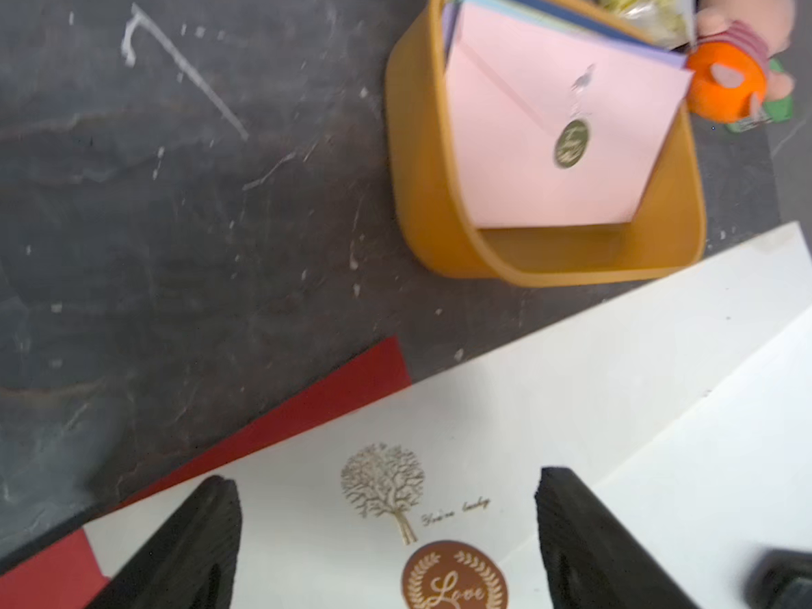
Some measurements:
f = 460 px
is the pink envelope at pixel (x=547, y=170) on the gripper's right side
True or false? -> true
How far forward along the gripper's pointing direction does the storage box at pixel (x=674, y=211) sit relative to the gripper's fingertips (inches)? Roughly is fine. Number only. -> 10
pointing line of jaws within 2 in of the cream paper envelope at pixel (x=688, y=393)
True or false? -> false
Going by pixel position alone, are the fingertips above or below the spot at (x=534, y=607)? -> above
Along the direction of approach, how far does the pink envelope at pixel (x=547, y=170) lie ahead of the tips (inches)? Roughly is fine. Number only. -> 8
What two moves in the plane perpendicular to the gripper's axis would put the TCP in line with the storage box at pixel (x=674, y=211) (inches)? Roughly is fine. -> 8 to the right / 2 down
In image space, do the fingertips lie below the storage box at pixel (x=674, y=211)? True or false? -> true
